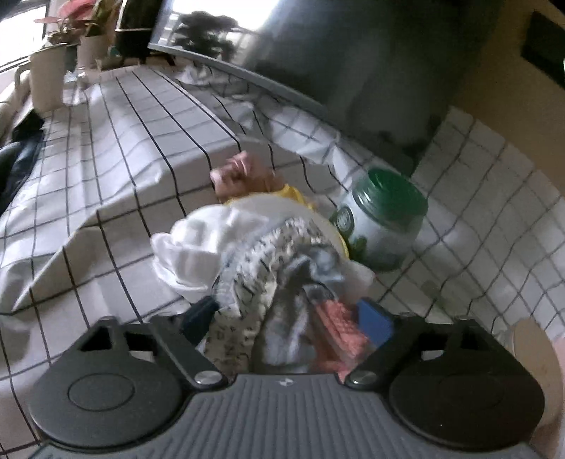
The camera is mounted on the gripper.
Camera distance of pixel (x=276, y=238)? Reply in plain English. Depth: 160 millimetres.
Camera distance of pixel (x=410, y=352)? Reply in plain English. Depth: 64 millimetres.
Camera distance of pixel (x=361, y=58)? Reply in plain English. Depth: 216 millimetres.
